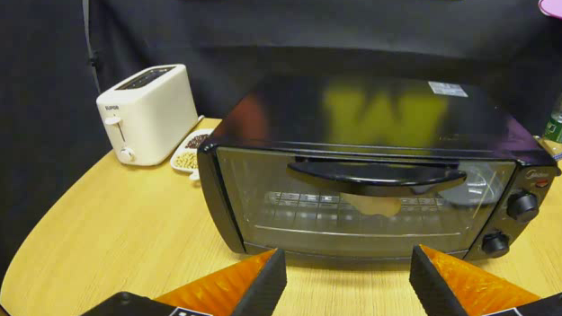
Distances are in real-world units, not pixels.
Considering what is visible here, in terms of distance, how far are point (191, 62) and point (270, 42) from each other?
22.0 centimetres

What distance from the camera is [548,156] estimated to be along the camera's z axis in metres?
0.17

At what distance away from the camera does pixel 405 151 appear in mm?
199

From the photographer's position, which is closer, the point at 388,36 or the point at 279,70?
the point at 388,36

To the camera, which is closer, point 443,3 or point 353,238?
point 353,238

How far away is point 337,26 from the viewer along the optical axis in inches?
21.95

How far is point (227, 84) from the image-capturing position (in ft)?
2.27

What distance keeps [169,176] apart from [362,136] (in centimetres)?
37.9

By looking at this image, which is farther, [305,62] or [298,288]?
[305,62]

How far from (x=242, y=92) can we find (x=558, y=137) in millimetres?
729

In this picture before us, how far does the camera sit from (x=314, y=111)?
10.69 inches

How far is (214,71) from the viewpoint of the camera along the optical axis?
679 mm

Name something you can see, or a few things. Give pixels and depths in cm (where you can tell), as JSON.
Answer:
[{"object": "toaster", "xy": [147, 114], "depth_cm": 45.8}, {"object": "small dish", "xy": [188, 152], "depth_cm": 52.0}, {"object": "electric oven", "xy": [371, 176], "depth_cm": 19.1}, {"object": "counter", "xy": [97, 235]}, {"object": "bottle", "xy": [561, 114], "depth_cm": 34.6}]

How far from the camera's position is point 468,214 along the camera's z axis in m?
0.21

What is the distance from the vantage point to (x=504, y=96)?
0.54m

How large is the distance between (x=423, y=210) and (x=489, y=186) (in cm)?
6.3

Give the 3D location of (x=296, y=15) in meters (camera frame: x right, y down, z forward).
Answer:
(0.018, -0.354, 0.565)

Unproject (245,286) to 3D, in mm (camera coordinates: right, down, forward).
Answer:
(-19, 65, 118)
